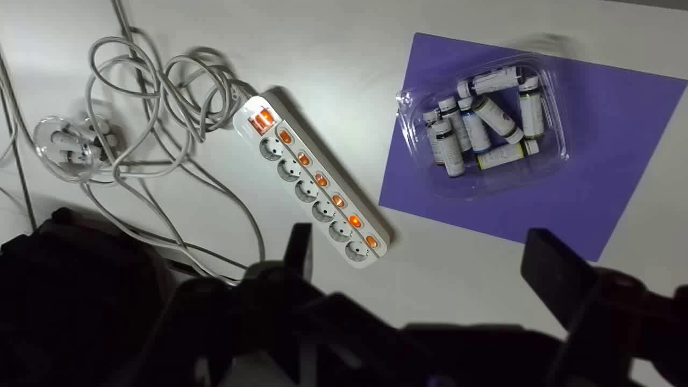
Please tell me how long the power strip is.
a) 31.4 centimeters b) 55.2 centimeters
a
Tell me how far into the scene the power strip sits, measured from the camera.
a) 37.2 centimeters b) 23.0 centimeters c) 60.3 centimeters d) 14.2 centimeters
c
how wide would u say the power strip is
a) 8.0 centimeters b) 17.3 centimeters
a
